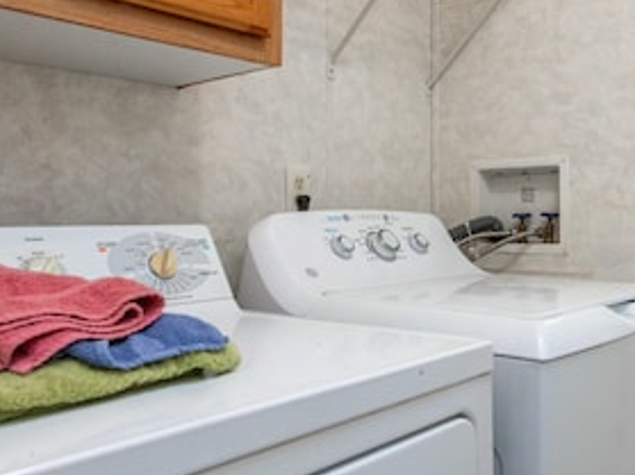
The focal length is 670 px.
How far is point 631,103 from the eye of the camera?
5.55ft

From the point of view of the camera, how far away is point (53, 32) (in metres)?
1.12

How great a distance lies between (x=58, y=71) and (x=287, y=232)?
55 centimetres

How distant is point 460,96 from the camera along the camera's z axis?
208cm

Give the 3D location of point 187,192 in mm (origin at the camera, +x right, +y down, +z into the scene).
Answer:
(-284, -105, 1570)

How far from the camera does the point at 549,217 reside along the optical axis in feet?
6.23

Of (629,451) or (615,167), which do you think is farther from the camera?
(615,167)

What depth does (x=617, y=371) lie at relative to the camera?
1062 mm

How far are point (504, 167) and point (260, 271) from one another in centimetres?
90

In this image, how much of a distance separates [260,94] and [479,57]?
0.76 m

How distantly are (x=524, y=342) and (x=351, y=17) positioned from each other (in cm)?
124

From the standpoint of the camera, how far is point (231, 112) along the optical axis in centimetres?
163

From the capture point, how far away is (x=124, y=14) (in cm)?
107

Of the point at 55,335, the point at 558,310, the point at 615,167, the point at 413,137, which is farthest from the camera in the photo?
the point at 413,137

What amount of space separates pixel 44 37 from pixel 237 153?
57 cm

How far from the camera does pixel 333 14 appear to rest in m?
1.84

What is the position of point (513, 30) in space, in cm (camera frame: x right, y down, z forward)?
(59, -62, 195)

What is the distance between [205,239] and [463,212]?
0.98 metres

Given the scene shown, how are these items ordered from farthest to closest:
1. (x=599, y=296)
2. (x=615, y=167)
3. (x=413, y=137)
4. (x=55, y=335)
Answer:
(x=413, y=137)
(x=615, y=167)
(x=599, y=296)
(x=55, y=335)

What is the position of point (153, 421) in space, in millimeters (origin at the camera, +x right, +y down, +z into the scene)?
(-132, 152, 582)

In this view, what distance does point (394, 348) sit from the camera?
847 millimetres

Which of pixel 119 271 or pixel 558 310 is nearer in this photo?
pixel 558 310

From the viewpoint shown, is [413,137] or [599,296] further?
[413,137]
